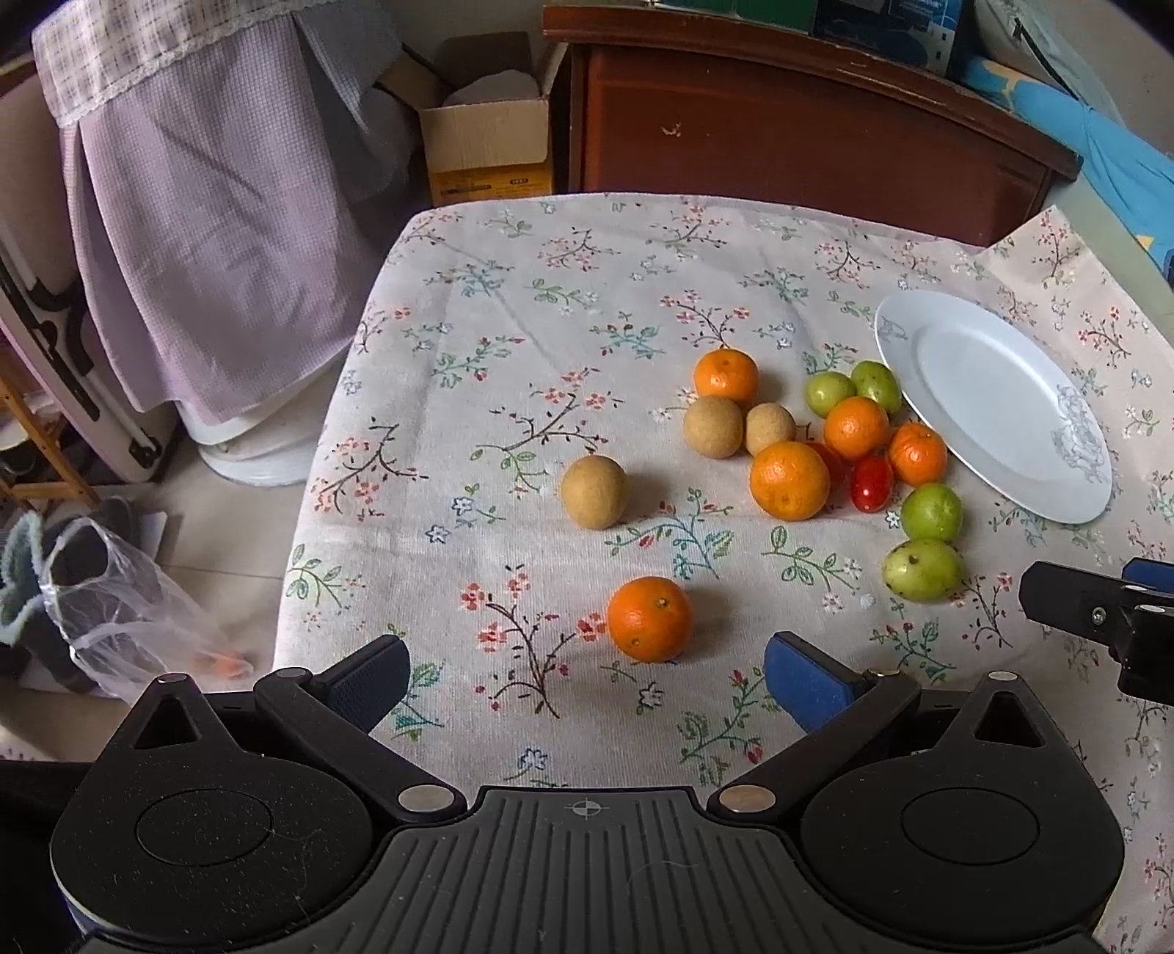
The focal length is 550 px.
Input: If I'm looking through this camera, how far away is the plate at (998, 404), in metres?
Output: Maybe 0.281 metres.
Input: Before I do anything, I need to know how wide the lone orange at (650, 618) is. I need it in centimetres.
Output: The lone orange at (650, 618): about 2.9 centimetres.
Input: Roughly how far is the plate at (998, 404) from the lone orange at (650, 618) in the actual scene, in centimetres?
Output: It comes to 28.9 centimetres.
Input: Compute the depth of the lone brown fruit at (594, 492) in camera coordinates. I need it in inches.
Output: Roughly 8.1 inches from the viewpoint.
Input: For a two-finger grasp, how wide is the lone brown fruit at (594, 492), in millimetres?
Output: Around 27 millimetres, I'd say.
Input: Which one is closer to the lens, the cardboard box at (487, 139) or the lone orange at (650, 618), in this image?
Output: The lone orange, by the look of it.
